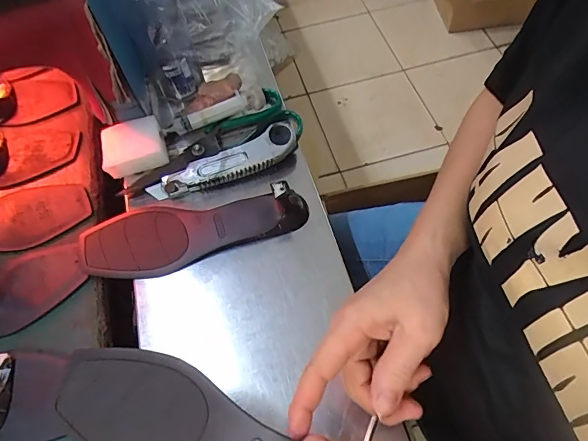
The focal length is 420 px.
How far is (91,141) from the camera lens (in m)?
0.516

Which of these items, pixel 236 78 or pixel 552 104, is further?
pixel 236 78

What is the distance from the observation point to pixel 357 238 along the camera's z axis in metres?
0.524

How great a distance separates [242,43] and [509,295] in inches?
18.15

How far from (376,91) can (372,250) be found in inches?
53.46

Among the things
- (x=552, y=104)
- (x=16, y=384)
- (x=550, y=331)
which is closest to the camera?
(x=550, y=331)

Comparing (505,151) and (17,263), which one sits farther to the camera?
(17,263)

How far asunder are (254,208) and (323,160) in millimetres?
1095

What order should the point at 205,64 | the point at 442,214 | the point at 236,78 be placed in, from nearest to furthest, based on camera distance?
1. the point at 442,214
2. the point at 236,78
3. the point at 205,64

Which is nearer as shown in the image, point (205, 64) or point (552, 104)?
point (552, 104)

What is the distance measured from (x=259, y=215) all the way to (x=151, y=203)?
12.0 cm

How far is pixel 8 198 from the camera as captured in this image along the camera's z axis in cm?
48.6

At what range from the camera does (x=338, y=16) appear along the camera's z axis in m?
2.009

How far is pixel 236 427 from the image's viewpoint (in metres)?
0.253

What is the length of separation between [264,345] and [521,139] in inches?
9.84

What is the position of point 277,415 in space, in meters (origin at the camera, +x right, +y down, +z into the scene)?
(-0.013, 0.153, 0.328)

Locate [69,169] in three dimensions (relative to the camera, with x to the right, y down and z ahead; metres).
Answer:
(-0.265, -0.060, 0.500)

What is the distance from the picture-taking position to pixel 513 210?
233 mm

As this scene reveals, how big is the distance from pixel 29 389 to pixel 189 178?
0.239 metres

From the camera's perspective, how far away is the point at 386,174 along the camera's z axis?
1500mm

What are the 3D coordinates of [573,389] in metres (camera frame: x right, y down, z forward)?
(0.130, 0.079, 0.195)

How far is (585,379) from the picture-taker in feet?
0.623

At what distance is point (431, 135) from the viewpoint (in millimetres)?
1547
